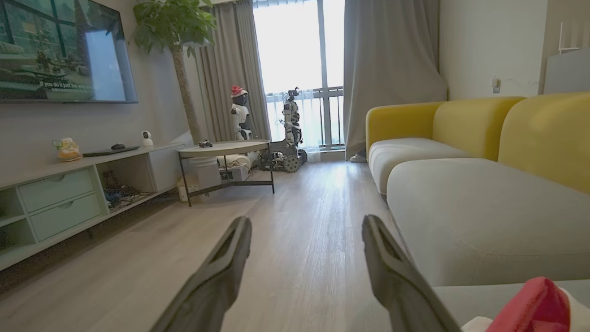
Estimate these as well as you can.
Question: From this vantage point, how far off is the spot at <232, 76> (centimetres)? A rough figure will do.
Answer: 377 centimetres

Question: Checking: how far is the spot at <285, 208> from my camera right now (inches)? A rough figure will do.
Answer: 82 inches

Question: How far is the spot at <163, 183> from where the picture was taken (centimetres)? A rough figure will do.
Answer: 229 centimetres

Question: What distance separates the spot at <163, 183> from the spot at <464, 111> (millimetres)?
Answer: 2325 millimetres

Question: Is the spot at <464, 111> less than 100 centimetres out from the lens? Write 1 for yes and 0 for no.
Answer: 0

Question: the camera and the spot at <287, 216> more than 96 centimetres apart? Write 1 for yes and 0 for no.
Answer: 1

